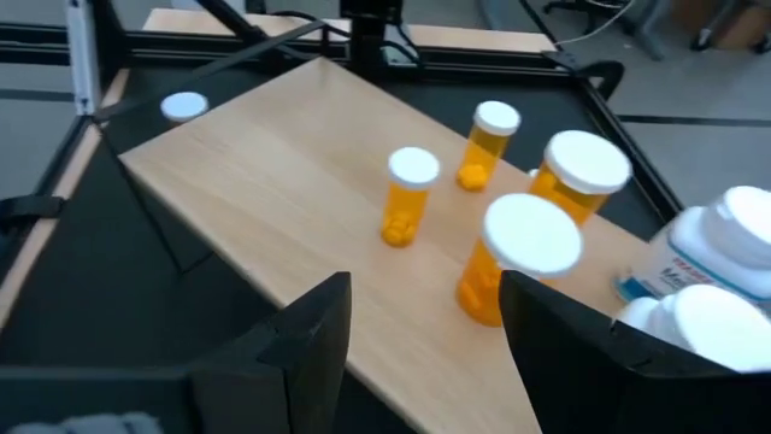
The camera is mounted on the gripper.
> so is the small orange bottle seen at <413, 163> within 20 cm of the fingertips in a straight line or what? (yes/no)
Yes.
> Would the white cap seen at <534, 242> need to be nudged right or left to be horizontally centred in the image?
Left.
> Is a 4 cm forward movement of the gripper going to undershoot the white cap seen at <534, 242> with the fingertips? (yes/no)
Yes.
